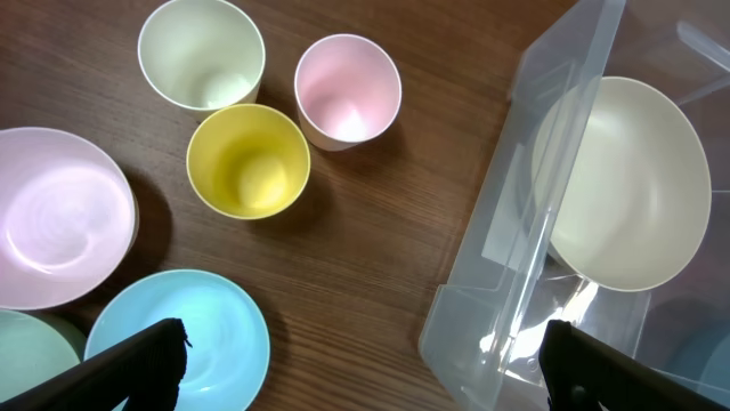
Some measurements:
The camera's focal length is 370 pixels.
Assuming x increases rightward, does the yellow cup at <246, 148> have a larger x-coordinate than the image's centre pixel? no
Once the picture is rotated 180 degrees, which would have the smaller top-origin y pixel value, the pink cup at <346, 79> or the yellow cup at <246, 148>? the yellow cup
